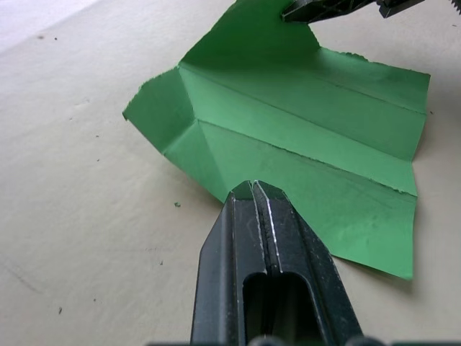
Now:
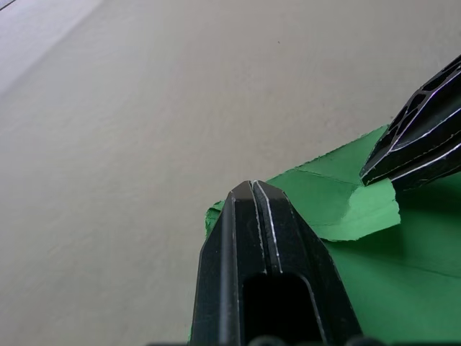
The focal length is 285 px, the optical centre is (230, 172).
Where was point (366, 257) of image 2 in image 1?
[302, 119]
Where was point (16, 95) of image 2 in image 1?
[111, 13]
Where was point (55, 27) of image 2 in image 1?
out of view
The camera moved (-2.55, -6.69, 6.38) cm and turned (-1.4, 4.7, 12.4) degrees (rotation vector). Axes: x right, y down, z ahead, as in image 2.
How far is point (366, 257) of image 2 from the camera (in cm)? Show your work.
Match in image 1: (302, 119)
Lens distortion: small
Corrected for the turn = (302, 119) rotated by (1.4, -4.7, -12.4) degrees = (265, 101)
Disparity in y = 101 - 257 = -156 px
Pixels from centre = 101 - 172 = -71 px
Depth = (focal length * move down - pixels from centre * move ahead) / disparity = (285 * (-6.69) - (-71) * 6.38) / (-156) = (-1906.65 - (-452.98)) / (-156) = -1453.67 / (-156) = 9.3 cm
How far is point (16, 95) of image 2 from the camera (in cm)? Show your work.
Match in image 1: (111, 13)
Lens distortion: small
Corrected for the turn = (111, 13) rotated by (1.4, -4.7, -12.4) degrees = (46, 30)
Disparity in y = 30 - 95 = -65 px
Pixels from centre = 30 - 172 = -142 px
Depth = (focal length * move down - pixels from centre * move ahead) / disparity = (285 * (-6.69) - (-142) * 6.38) / (-65) = (-1906.65 - (-905.96)) / (-65) = -1000.69 / (-65) = 15.4 cm
